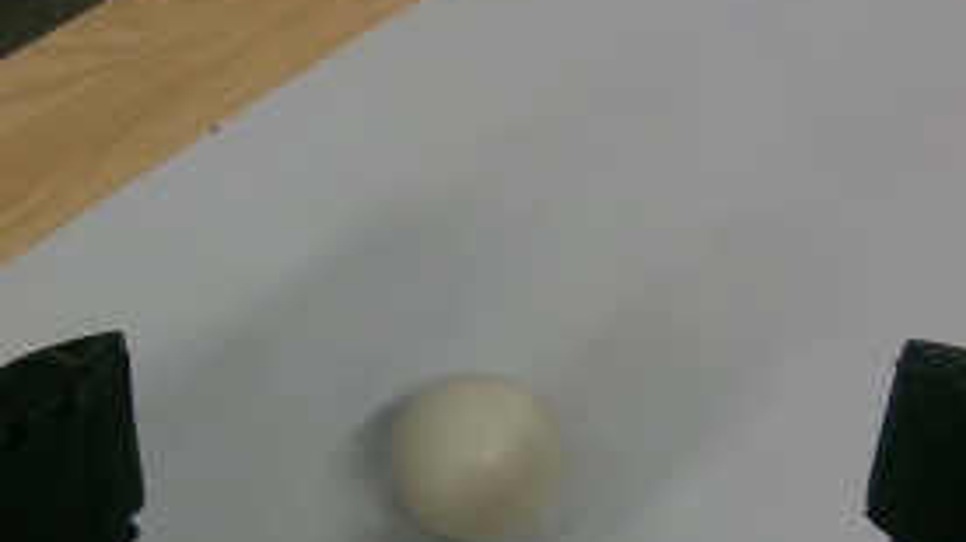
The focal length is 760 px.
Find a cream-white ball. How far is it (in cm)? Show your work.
Pixel: (474, 435)
Edge pixels: (393, 458), (558, 458)
Span in the image = 558 - 393 = 165 px
True span ≈ 3.8 cm
Depth = focal length * true span / span in the image = 760 * 3.8 / 165 = 17.5 cm
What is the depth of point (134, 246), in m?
0.229
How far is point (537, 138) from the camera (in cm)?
24.4
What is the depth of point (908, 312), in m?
0.220
